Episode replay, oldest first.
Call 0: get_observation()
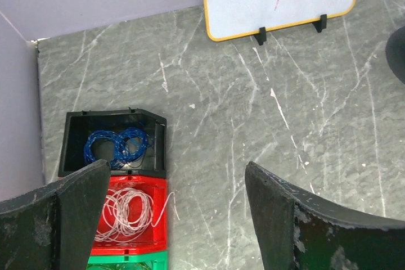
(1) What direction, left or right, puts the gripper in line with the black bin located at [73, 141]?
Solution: Left!
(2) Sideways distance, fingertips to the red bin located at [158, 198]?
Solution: About 4.3 centimeters to the left.
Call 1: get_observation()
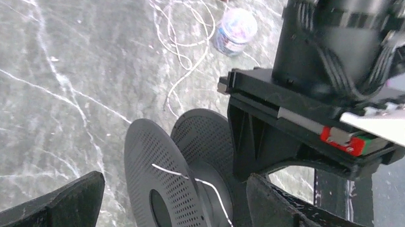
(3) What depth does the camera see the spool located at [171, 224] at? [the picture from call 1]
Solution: Looks like 24.3 centimeters.
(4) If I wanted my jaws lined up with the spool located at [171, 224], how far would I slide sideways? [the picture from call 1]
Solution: Around 0.7 centimeters to the left.
